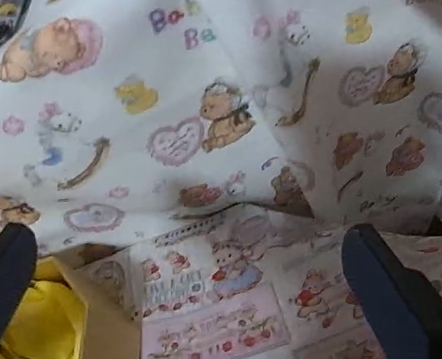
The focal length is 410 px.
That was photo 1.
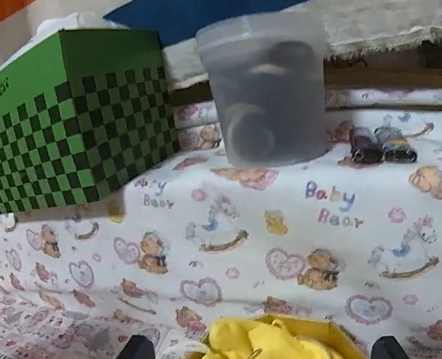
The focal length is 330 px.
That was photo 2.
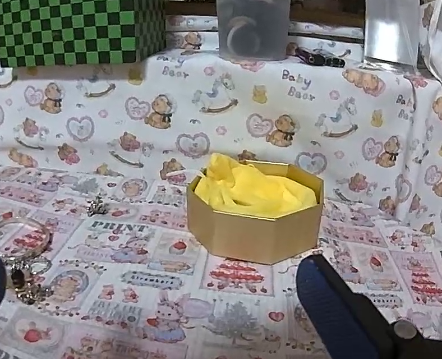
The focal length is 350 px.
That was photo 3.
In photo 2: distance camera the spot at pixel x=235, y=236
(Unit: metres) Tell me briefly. About 0.233 m.
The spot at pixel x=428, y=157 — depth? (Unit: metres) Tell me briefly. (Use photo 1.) Maybe 0.250 m.
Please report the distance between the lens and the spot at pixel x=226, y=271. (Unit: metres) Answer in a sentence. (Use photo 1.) I'd say 0.218 m.
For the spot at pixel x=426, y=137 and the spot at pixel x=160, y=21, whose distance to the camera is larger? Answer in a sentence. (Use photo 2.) The spot at pixel x=160, y=21 is further.
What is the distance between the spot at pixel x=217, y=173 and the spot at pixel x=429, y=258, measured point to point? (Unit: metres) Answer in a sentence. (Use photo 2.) It's about 0.152 m.
